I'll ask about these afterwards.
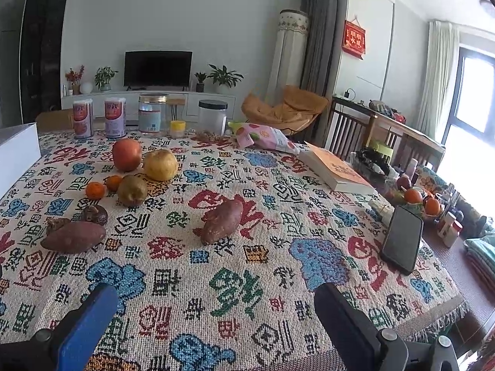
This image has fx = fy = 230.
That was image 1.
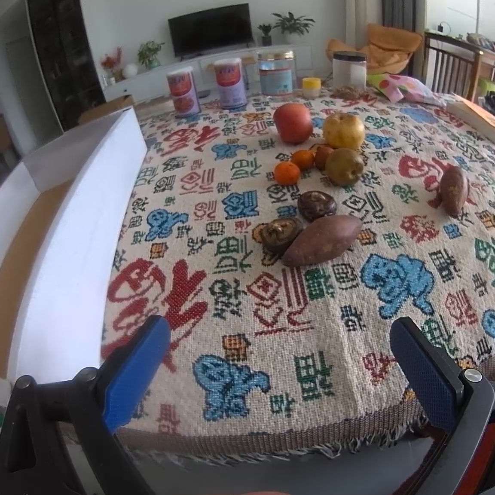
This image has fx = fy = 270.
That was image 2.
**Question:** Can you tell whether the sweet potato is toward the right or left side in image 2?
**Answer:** right

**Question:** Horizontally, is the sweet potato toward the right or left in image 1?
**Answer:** left

